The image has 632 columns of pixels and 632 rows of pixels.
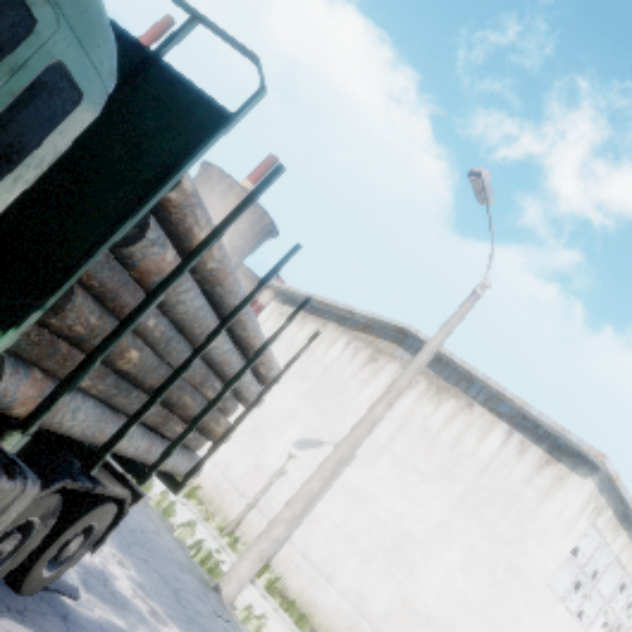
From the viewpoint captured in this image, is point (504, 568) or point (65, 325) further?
point (504, 568)

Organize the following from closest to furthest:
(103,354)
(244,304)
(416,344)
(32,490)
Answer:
1. (103,354)
2. (32,490)
3. (244,304)
4. (416,344)

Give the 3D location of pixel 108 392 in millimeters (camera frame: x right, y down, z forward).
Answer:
(-1633, 612, 6276)

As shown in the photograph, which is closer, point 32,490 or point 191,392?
point 32,490

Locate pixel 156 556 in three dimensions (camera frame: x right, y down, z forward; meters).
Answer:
(-2.93, 4.52, 14.69)

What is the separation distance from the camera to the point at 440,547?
20105 mm

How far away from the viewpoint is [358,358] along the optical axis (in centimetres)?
2666

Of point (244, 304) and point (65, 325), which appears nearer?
point (65, 325)

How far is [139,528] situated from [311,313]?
1513cm

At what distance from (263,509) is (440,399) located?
6.65 metres

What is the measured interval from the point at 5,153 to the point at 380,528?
1927 centimetres

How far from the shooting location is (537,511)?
19.2 metres

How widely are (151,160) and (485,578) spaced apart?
17018 mm

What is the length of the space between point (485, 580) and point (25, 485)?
608 inches

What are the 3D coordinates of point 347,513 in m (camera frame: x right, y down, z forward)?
(1.00, 5.84, 22.58)

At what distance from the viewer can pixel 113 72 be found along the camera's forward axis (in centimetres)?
380

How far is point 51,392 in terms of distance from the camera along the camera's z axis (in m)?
4.99

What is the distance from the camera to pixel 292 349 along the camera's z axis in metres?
29.1

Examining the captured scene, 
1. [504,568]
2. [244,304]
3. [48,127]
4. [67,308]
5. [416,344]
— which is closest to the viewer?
[48,127]

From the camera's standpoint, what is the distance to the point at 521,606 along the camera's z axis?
18.9 metres

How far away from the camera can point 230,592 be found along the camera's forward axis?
15766 millimetres

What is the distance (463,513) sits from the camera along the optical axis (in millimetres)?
20334

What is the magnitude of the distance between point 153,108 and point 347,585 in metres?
18.7
